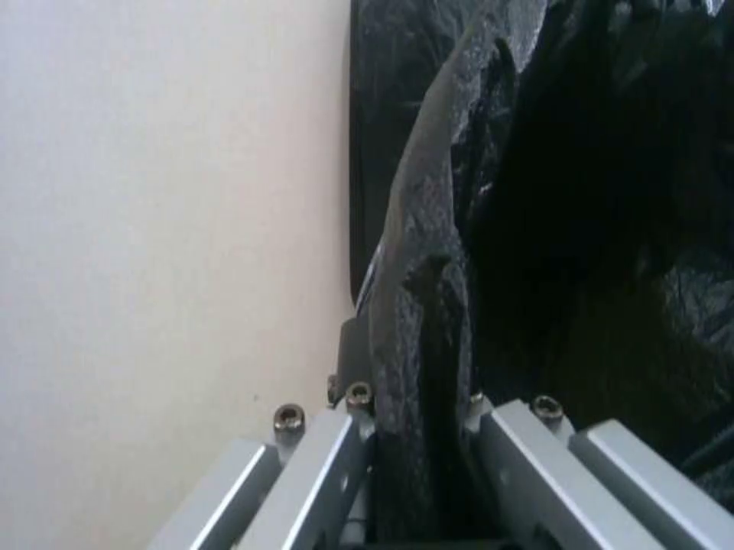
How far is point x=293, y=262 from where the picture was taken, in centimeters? 40.4 cm
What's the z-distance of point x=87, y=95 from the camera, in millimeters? 324 mm
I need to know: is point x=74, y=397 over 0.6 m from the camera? No
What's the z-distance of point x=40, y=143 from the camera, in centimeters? 32.6 cm
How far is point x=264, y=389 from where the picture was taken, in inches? 17.1 in
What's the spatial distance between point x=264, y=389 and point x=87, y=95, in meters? 0.276 m
